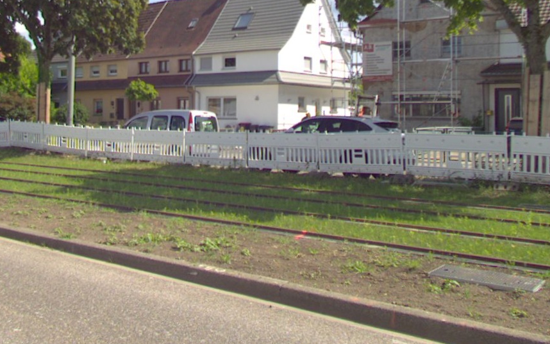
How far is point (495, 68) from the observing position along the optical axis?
103ft

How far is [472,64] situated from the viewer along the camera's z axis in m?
32.3

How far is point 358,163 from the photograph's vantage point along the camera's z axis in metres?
15.7

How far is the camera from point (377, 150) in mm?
16032

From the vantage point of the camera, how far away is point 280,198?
12045 millimetres

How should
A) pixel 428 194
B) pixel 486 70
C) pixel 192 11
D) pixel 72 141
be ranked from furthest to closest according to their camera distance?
pixel 192 11 > pixel 486 70 > pixel 72 141 > pixel 428 194

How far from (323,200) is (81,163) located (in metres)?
10.2

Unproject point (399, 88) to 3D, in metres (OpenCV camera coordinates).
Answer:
(6.36, -4.26, 34.23)

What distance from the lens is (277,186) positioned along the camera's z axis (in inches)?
568

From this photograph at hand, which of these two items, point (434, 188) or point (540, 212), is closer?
point (540, 212)

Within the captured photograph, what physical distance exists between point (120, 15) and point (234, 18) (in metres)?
22.7

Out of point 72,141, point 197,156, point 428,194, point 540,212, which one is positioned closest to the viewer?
point 540,212

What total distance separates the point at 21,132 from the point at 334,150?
40.9ft

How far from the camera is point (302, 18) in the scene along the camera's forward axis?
40083 millimetres

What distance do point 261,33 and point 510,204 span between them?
29984mm

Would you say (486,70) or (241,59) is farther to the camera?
(241,59)

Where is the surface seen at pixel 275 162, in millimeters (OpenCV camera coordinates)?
(-9, -258, 16938)

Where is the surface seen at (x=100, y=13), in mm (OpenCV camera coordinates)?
(-5756, -5095, 20332)

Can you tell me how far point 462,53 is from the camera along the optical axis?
32.5 m

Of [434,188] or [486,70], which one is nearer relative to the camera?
[434,188]

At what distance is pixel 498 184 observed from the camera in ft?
45.1

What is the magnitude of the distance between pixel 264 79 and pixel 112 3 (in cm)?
1860

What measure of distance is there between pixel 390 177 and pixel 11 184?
8.47m
